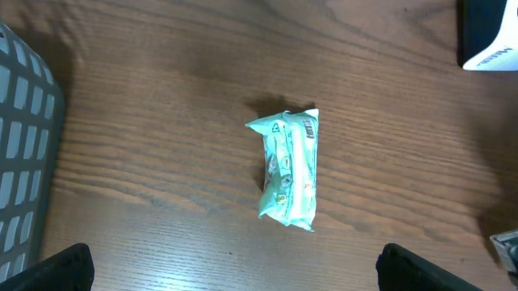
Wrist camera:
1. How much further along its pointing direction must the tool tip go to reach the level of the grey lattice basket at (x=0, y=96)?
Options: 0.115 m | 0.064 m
0.115 m
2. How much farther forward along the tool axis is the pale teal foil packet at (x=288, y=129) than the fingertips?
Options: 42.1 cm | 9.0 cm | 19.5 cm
19.5 cm
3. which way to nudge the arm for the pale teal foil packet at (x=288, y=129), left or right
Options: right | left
right
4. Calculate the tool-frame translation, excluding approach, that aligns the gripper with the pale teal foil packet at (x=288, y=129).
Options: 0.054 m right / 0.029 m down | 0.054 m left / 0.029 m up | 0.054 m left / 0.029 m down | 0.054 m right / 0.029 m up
0.054 m right / 0.029 m down
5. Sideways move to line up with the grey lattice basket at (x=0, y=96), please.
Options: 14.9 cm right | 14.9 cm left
14.9 cm left
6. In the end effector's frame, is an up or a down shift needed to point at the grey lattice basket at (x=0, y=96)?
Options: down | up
up
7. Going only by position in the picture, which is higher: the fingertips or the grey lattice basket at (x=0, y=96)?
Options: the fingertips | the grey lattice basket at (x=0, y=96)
the grey lattice basket at (x=0, y=96)
